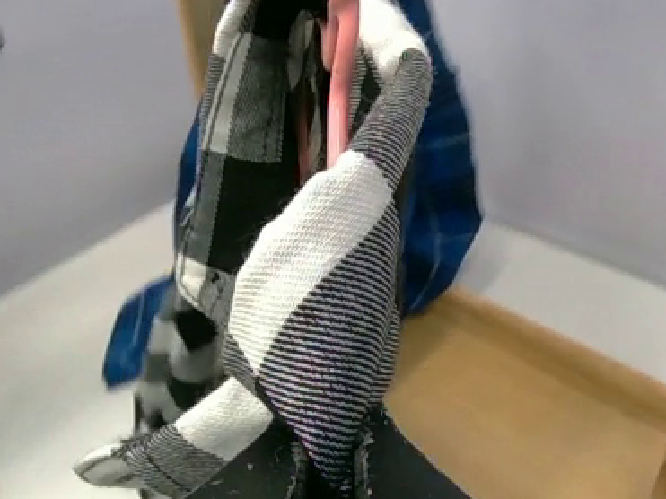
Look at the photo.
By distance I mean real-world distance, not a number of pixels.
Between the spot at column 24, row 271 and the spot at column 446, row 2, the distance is 71cm.
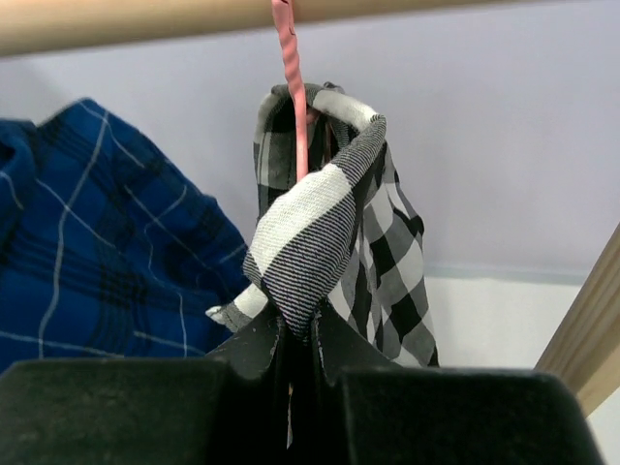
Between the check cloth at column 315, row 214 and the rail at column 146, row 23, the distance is 9cm.
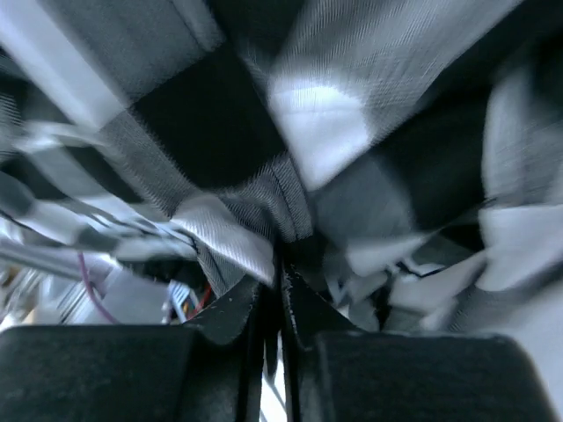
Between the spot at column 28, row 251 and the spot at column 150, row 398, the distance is 83cm.
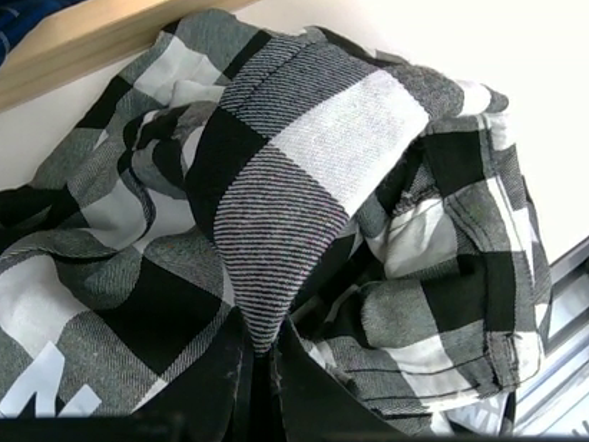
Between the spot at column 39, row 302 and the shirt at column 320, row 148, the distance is 15cm.
